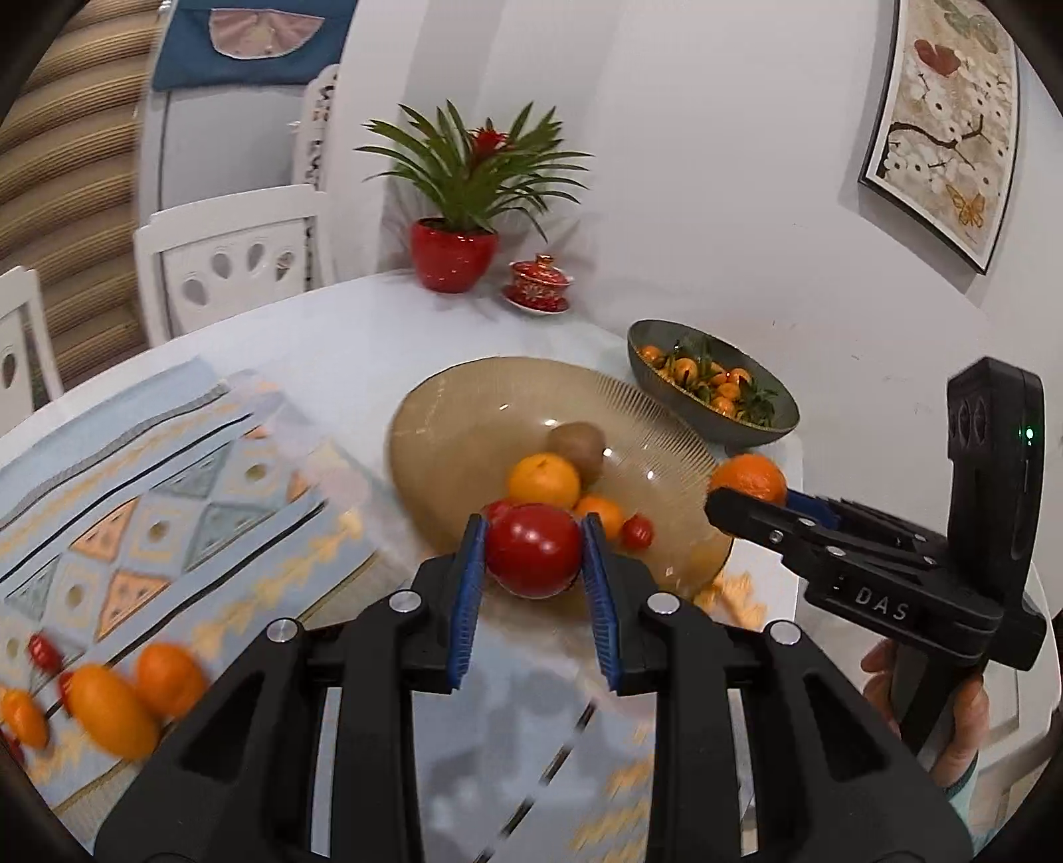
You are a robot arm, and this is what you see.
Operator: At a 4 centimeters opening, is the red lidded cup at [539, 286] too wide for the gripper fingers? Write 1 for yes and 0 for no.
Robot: 1
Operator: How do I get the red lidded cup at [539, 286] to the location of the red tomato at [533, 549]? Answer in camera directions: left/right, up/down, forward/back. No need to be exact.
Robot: 1 centimeter left, then 26 centimeters down, then 52 centimeters back
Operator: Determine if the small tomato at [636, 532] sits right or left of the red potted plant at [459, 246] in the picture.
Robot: Right
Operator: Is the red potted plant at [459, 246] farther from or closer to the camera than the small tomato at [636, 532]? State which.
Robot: Farther
